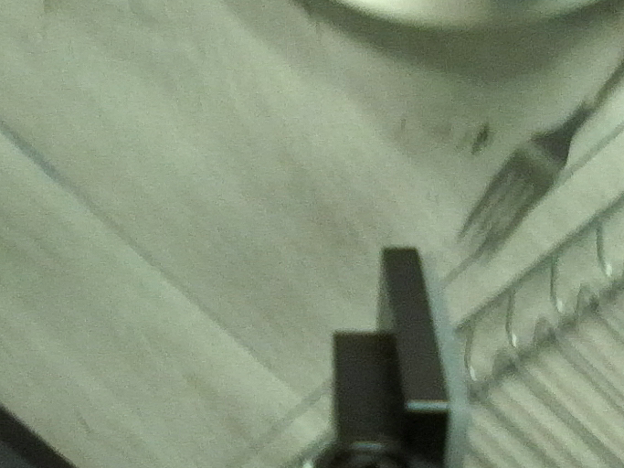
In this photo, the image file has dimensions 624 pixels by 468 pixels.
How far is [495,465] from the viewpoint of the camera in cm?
53.2

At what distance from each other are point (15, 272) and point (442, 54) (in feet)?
0.905

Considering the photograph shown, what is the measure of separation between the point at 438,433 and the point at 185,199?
0.417 metres

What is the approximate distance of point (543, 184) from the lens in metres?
0.464

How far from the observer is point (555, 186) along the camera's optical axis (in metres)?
0.462

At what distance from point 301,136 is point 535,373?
17.0 centimetres

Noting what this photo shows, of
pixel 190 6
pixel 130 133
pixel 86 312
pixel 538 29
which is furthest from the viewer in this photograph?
pixel 86 312

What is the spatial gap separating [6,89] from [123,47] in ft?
0.240

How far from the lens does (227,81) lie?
48.4 centimetres

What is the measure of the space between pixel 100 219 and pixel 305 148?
0.127m

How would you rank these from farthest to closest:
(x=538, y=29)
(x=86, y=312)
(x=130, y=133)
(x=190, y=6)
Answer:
(x=86, y=312) > (x=130, y=133) > (x=190, y=6) > (x=538, y=29)

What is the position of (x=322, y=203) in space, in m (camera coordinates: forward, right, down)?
(0.497, 0.005, -0.015)

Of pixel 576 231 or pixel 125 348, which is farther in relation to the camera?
pixel 125 348

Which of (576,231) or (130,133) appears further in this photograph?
(130,133)

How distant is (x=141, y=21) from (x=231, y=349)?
0.183m

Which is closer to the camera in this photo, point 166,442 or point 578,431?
point 578,431

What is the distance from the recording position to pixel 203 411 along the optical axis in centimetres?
57.1

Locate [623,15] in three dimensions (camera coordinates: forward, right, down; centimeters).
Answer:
(42.5, 13.2, -9.2)

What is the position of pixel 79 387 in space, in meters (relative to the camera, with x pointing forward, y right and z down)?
(0.589, -0.140, 0.092)

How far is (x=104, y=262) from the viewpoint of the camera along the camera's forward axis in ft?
1.792

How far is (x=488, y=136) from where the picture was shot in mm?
461

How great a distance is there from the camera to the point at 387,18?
1.405 feet

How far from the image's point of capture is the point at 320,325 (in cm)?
52.6
